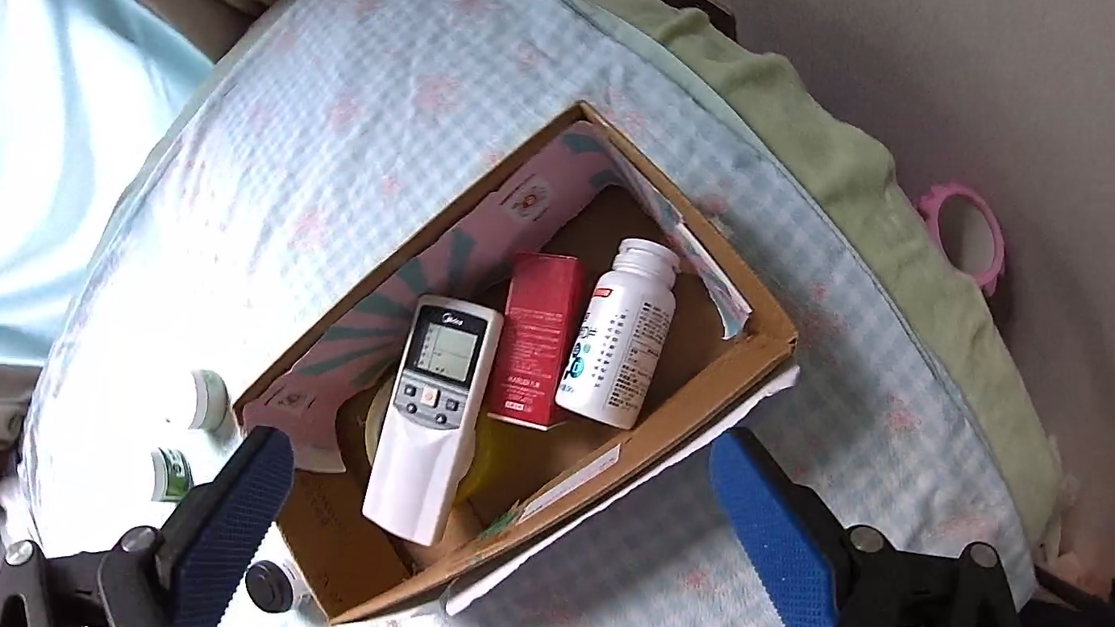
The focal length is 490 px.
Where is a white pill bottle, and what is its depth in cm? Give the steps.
Location: (611, 365)
Edges: (592, 418), (655, 242)
Size in the image = sqrt((655 - 592)**2 + (418 - 242)**2) = 187 px
Actual size ~ 10.8 cm
Distance from the camera = focal length * actual size / size in the image = 490 * 10.8 / 187 = 28.3 cm
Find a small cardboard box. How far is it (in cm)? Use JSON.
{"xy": [732, 336], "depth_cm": 26.6}
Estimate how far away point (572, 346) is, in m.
0.296
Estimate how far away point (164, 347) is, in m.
0.531
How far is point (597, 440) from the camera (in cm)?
30.8
